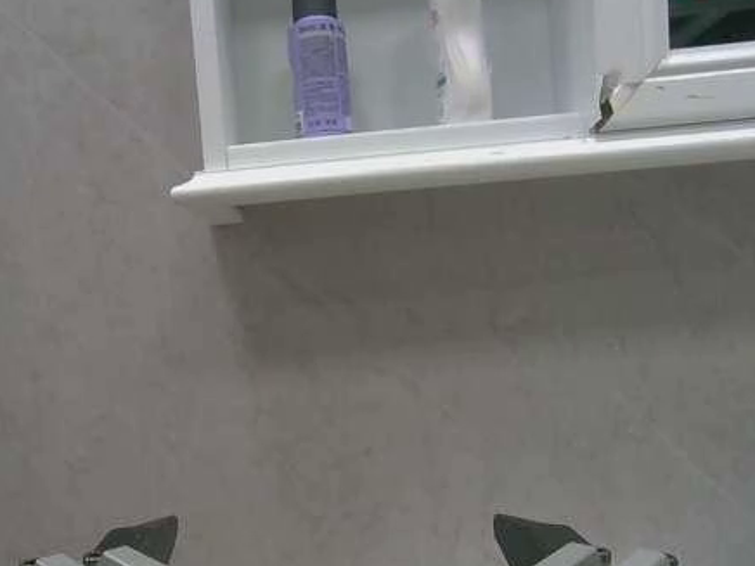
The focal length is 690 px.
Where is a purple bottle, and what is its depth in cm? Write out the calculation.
Position in the image: (317, 35)
Edges: (292, 59), (345, 55)
Size in the image = √((345 - 292)² + (59 - 55)²) = 53 px
Real size ≈ 4.0 cm
Depth = focal length · real size / size in the image = 690 · 4.0 / 53 = 52.1 cm
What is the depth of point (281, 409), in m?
0.615
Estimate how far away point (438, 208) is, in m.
0.586
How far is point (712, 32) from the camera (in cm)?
52.1
